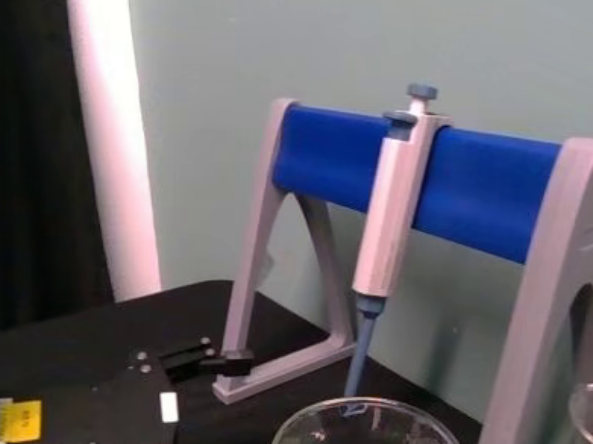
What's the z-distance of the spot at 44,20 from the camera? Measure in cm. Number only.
90.0
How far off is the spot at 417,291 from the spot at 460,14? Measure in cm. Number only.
24.3
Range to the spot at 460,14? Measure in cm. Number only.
46.3
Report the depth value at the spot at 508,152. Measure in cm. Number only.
34.1
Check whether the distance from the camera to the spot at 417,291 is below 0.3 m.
No
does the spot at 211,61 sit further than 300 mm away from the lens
Yes
